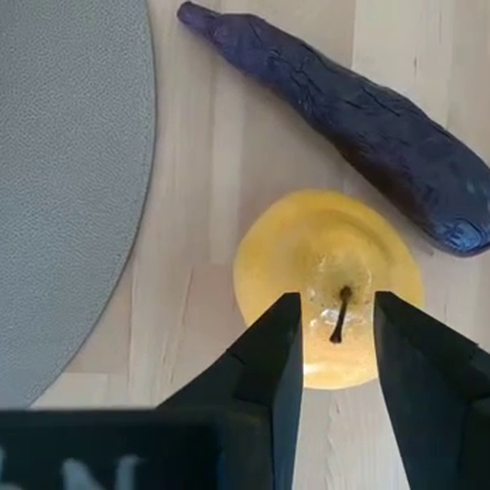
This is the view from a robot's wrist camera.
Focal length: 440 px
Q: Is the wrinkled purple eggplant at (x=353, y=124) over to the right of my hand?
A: Yes
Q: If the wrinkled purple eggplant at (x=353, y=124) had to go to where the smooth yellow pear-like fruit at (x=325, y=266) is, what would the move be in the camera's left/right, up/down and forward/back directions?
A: Left by 15mm / down by 54mm / back by 48mm
